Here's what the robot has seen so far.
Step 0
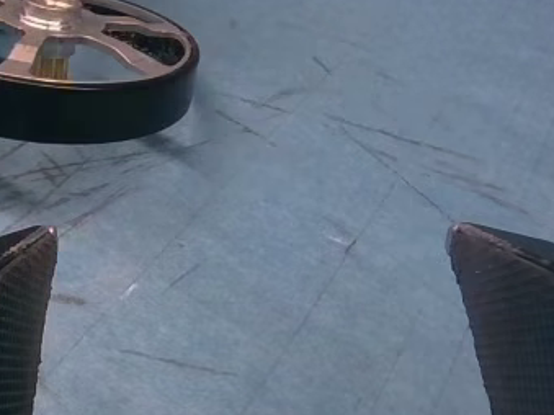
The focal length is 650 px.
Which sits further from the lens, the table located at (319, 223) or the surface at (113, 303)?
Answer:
The table located at (319, 223)
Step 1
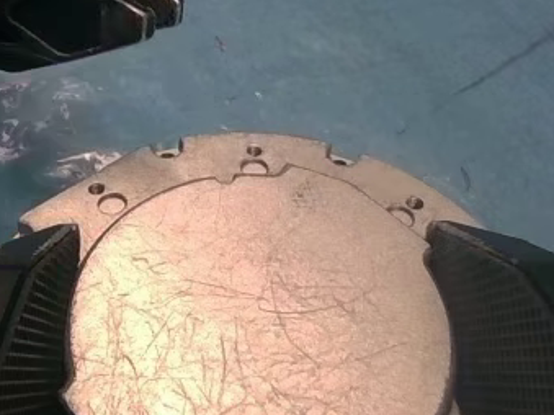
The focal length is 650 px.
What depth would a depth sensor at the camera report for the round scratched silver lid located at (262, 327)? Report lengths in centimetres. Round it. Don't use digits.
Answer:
Nine centimetres
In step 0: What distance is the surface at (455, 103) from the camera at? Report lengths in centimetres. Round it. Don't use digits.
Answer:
Twenty-two centimetres
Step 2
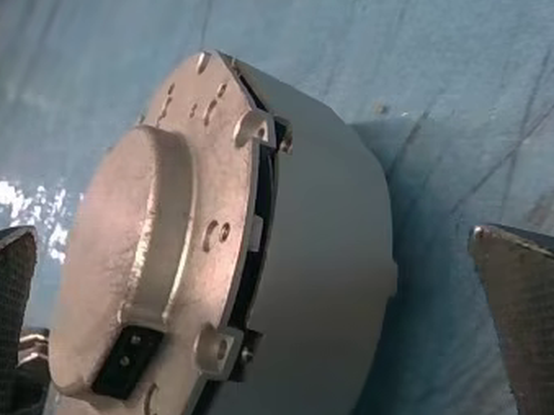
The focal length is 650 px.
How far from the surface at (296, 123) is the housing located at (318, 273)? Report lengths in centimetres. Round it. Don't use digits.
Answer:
Three centimetres
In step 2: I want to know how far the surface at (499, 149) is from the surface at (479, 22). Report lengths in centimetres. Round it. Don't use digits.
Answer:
Three centimetres
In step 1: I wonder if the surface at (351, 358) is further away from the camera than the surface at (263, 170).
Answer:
No
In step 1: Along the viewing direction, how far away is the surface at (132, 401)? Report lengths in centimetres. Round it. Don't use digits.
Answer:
Eight centimetres
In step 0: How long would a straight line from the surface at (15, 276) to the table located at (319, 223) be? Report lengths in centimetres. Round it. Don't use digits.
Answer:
Eleven centimetres
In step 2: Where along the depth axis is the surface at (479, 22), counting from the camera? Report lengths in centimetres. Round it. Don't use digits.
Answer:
Fourteen centimetres
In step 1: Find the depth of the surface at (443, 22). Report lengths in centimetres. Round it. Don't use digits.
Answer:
Twenty-two centimetres
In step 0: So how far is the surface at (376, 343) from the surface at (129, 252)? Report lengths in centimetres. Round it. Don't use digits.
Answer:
Six centimetres
